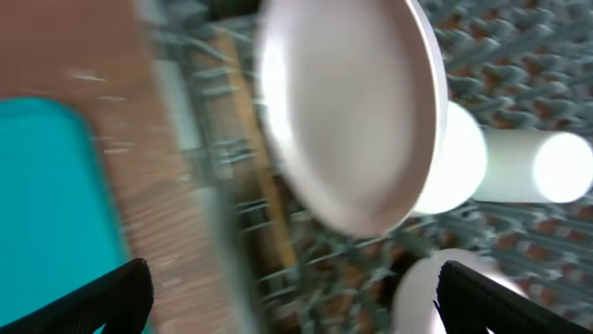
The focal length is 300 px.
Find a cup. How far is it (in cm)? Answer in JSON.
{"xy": [540, 160], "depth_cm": 23.8}
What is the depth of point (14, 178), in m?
0.298
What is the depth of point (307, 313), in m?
0.319
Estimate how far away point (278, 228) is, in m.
0.315
